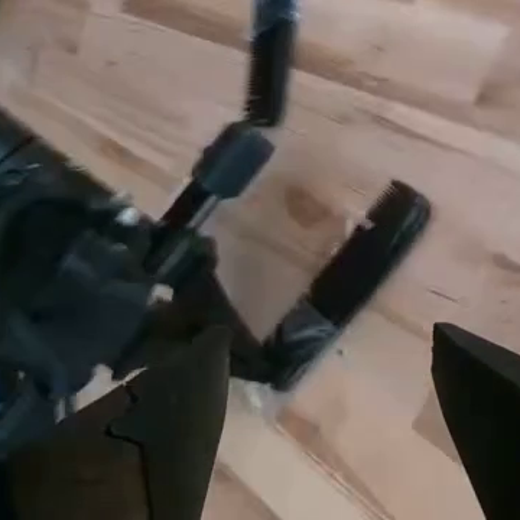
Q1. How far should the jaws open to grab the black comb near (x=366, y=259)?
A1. 0.027 m

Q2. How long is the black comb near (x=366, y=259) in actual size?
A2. 0.126 m

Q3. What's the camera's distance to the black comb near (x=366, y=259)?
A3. 0.228 m

